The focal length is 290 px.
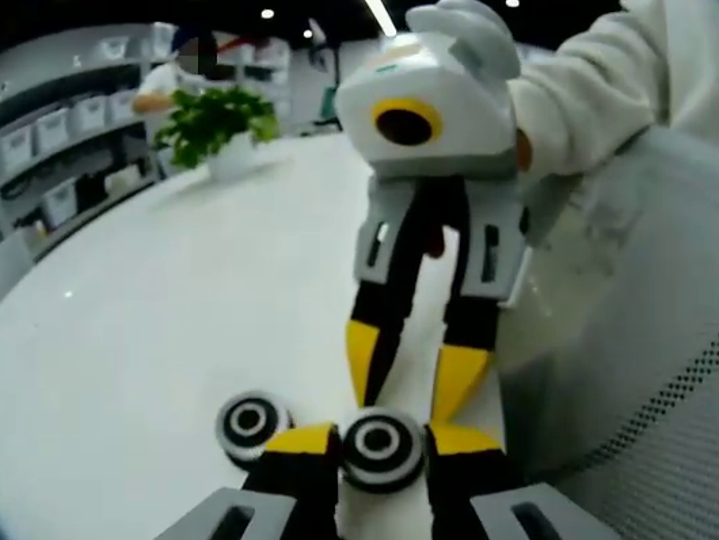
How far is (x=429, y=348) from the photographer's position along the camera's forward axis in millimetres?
188

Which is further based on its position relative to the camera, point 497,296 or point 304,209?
point 304,209

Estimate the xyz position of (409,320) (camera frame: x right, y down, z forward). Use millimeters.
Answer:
(37, 38, 213)

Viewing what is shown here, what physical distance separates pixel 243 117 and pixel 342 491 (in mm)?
782

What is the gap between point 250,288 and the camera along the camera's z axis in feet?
0.871

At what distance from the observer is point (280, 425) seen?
12.5 centimetres

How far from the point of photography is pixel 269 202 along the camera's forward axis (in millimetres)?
496

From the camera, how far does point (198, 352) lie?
0.195 m

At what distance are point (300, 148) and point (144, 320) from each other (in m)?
1.091

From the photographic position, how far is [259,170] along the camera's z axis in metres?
0.822

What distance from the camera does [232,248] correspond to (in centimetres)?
34.5

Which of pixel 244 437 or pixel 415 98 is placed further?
pixel 244 437

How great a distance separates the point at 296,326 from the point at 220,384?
7.4 cm

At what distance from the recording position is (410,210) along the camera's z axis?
0.487ft

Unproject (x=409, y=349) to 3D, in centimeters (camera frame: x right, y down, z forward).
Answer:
(3.4, 5.4, 18.9)

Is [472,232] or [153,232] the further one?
[153,232]

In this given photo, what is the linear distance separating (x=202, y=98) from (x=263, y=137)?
8.71 inches

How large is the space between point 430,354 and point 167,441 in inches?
7.31

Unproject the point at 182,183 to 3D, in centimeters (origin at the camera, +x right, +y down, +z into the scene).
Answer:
(-64.7, -32.3, 88.0)

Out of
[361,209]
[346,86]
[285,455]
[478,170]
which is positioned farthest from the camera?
[361,209]

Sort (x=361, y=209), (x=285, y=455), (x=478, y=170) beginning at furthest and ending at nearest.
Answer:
(x=361, y=209), (x=478, y=170), (x=285, y=455)

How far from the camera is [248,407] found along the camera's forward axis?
0.429ft

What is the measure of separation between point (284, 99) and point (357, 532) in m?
4.496
